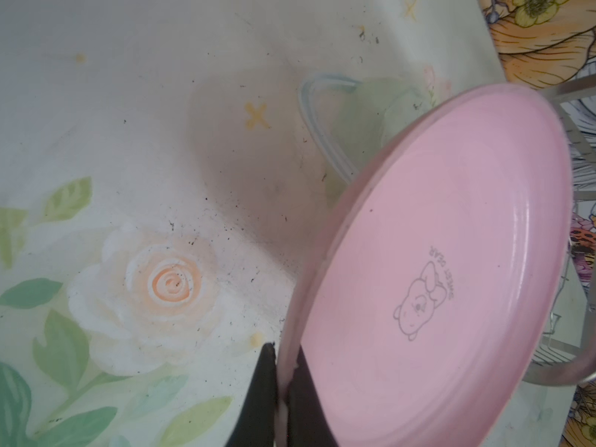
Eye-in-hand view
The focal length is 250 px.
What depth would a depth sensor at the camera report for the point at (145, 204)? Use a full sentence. The z-distance from the camera to the point at (145, 204) is 0.158 meters.
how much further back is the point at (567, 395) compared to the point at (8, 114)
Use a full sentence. How much farther the point at (567, 395) is than the point at (8, 114) from the camera: 0.507 meters.
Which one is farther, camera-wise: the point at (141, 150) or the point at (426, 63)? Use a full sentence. Of the point at (141, 150) and the point at (426, 63), the one farther from the camera is the point at (426, 63).
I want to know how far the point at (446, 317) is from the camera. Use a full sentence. The estimated depth of the point at (446, 317) from the camera is 0.157 meters.
